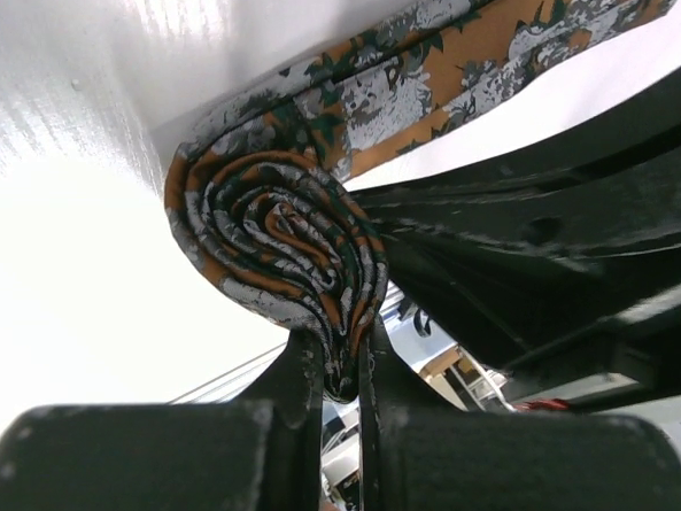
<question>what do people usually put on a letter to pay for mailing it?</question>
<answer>a postage stamp</answer>
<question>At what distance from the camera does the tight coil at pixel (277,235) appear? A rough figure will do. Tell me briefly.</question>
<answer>The depth is 12 centimetres.</answer>
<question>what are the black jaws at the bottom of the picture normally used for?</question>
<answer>gripping and holding things</answer>
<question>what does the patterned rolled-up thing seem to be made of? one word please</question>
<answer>fabric</answer>
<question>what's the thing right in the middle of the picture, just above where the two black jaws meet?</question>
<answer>a rolled-up strip of patterned cloth</answer>
